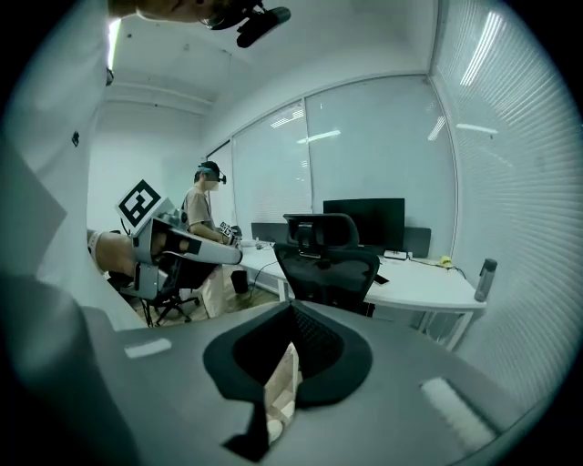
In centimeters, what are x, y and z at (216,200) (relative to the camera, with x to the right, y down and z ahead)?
(-133.8, -58.9, 228.9)

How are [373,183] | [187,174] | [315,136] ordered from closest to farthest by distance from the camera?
[373,183] → [315,136] → [187,174]

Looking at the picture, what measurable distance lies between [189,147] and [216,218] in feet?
5.352

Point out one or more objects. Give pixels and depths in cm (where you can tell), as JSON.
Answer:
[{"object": "black mesh swivel chair", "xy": [327, 258]}, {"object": "flat black monitor", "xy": [364, 214], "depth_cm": 95.8}, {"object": "long white desk", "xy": [428, 284]}]

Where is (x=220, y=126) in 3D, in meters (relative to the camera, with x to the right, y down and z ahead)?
(-1.228, -1.882, 1.934)

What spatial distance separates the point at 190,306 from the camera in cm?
149.6

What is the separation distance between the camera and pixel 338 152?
1099mm

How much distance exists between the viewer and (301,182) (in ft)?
4.455

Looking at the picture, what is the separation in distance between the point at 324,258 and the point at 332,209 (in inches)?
25.25

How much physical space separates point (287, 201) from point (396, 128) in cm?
123.5

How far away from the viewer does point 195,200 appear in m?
0.965

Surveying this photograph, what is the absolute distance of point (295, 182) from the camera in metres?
1.389

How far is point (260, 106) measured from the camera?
1.435m

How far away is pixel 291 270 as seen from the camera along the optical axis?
30.18 inches

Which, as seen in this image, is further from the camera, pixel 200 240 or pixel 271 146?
pixel 271 146

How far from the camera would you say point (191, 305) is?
1.510 m

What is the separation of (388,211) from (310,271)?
28.47 inches
